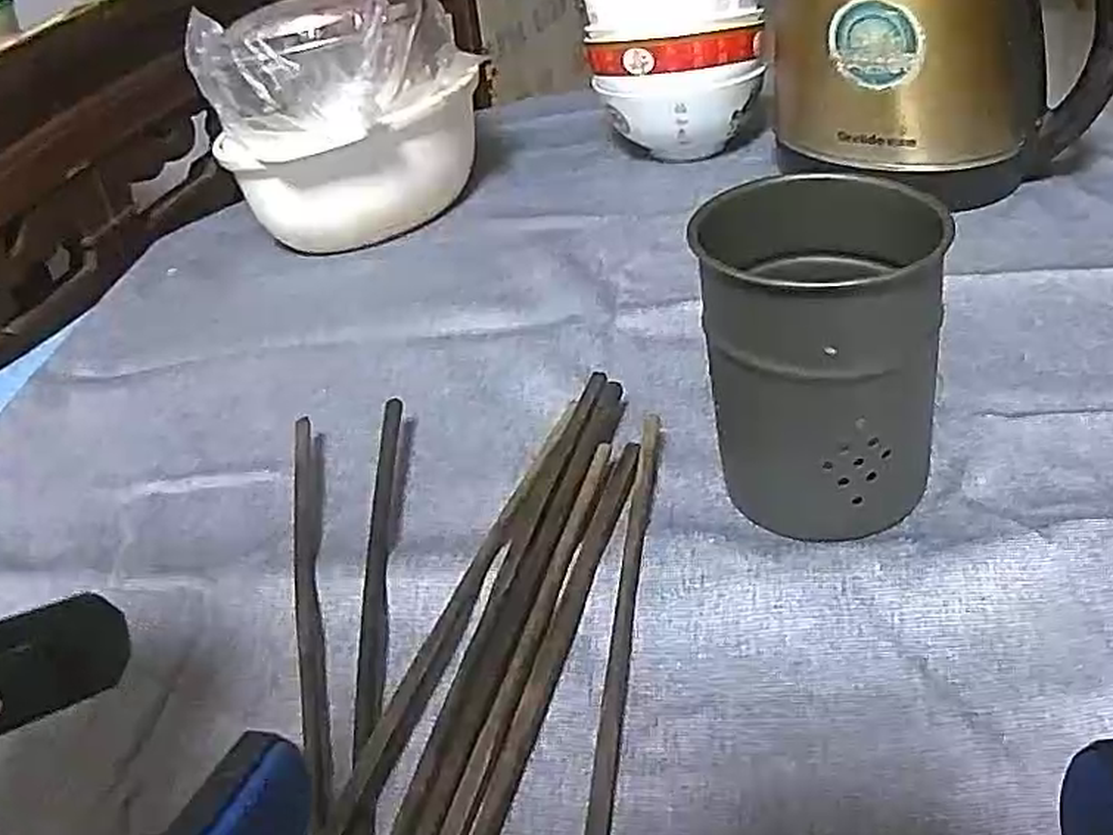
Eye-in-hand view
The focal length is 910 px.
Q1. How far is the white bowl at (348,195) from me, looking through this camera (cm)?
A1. Around 50.5 cm.

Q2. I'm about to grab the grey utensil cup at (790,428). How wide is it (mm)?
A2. 70 mm, roughly.

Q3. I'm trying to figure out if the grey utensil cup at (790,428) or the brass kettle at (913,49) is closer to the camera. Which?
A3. The grey utensil cup sits closer.

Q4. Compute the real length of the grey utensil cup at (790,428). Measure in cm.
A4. Probably 12.5 cm.

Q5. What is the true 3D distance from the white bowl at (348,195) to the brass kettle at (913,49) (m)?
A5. Approximately 0.336 m.

